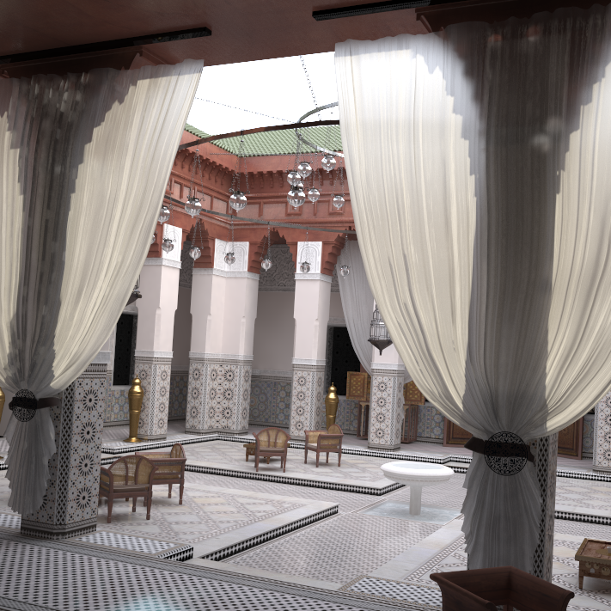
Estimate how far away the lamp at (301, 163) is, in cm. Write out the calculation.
Edge pixels: (298, 120), (306, 178)
Real span ≈ 32.3 cm
Apparent span = √((306 - 298)² + (178 - 120)²) = 59 px
Focal length ≈ 760 px
Distance from the camera = focal length · real span / apparent span = 760 · 32.3 / 59 = 416.1 cm
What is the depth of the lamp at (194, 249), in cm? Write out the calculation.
Edge pixels: (199, 218), (194, 261)
Real span ≈ 30.0 cm
Apparent span = √((199 - 194)² + (261 - 218)²) = 43 px
Distance from the camera = focal length · real span / apparent span = 760 · 30.0 / 43 = 530.2 cm
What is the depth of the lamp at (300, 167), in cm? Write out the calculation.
Edge pixels: (300, 134), (288, 202)
Real span ≈ 29.4 cm
Apparent span = √((300 - 288)² + (202 - 134)²) = 69 px
Distance from the camera = focal length · real span / apparent span = 760 · 29.4 / 69 = 323.8 cm
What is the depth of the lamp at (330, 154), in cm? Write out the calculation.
Edge pixels: (330, 103), (328, 172)
Real span ≈ 36.6 cm
Apparent span = √((330 - 328)² + (172 - 103)²) = 69 px
Distance from the camera = focal length · real span / apparent span = 760 · 36.6 / 69 = 403.1 cm
